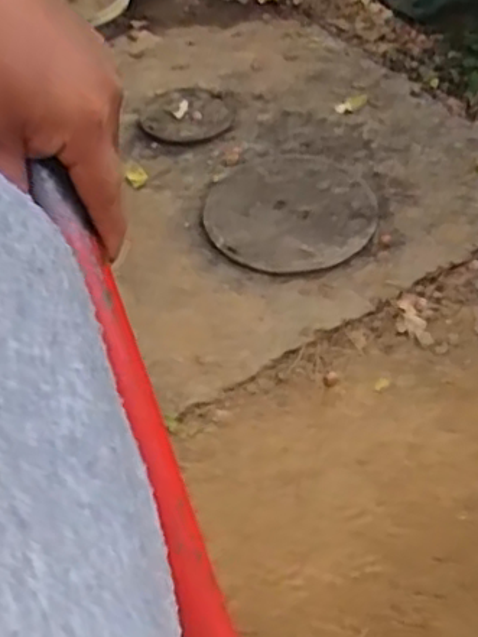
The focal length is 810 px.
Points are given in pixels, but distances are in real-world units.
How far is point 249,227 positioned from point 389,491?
635mm

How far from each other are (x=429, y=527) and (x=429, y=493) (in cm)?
7.0

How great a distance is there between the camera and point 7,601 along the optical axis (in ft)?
0.615

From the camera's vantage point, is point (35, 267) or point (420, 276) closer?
point (35, 267)

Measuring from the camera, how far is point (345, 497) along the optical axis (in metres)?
1.390

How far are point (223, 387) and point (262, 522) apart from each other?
260mm

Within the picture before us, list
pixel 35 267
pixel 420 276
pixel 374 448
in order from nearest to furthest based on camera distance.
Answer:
pixel 35 267
pixel 374 448
pixel 420 276

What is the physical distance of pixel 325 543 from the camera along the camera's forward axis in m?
1.335

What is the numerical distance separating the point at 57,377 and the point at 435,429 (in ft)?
4.262

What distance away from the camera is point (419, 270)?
1640 millimetres

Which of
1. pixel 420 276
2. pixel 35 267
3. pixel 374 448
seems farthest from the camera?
pixel 420 276

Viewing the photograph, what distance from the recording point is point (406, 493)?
4.476 feet

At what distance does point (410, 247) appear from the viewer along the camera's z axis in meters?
1.681

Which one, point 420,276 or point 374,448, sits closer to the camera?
point 374,448

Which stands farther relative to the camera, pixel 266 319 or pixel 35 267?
pixel 266 319

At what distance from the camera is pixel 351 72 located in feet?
6.788

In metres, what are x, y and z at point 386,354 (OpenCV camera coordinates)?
(0.283, 0.069, 1.538)

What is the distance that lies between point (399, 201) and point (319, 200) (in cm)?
17.7

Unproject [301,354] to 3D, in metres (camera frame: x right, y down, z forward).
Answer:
(0.119, 0.068, 1.526)

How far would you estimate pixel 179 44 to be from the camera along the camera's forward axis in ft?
7.354

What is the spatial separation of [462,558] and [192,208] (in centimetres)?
92.7

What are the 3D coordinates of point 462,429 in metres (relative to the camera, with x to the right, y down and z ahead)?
(0.404, 0.200, 1.441)

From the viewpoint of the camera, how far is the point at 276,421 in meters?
1.482
